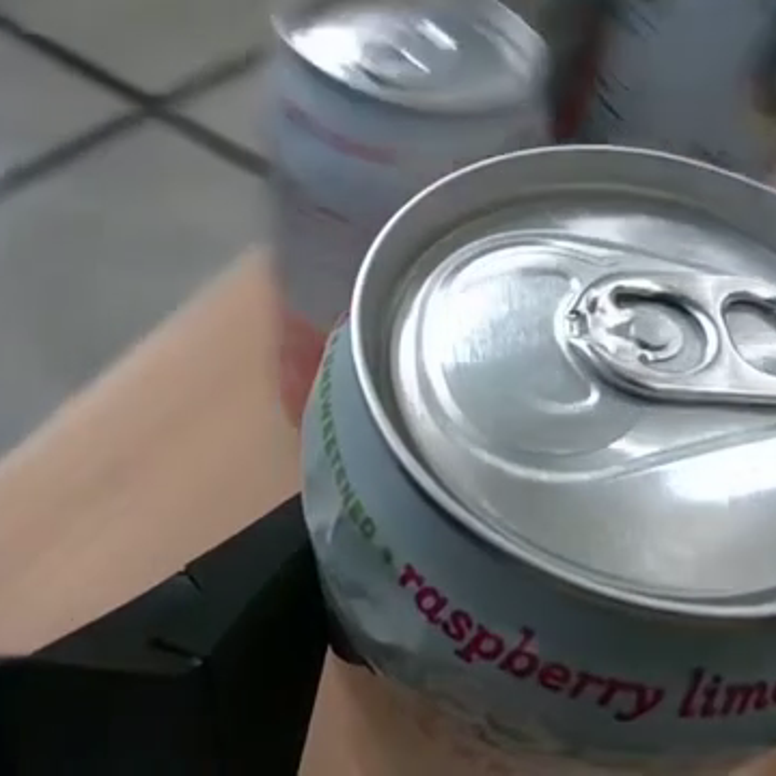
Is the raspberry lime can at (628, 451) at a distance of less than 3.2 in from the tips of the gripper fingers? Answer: Yes
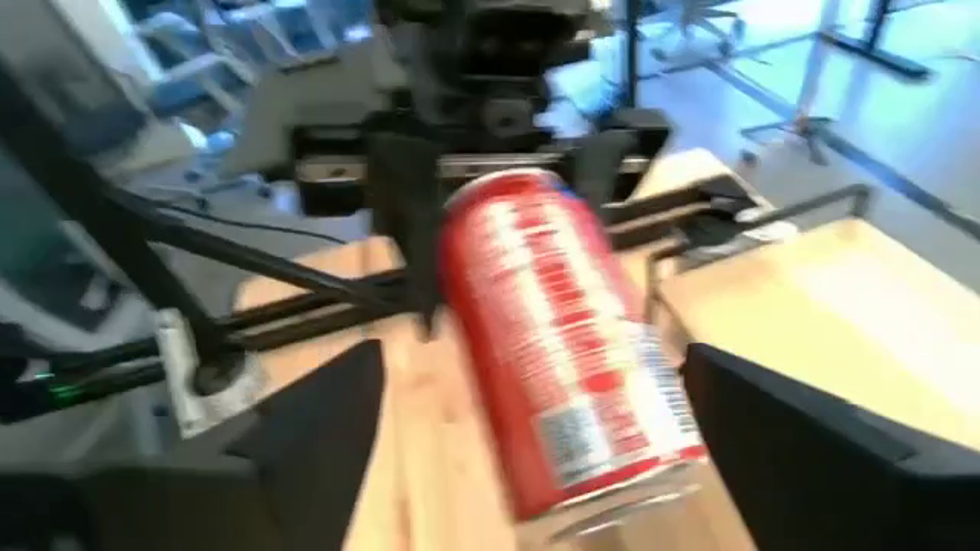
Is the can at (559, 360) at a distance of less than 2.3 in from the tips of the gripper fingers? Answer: Yes
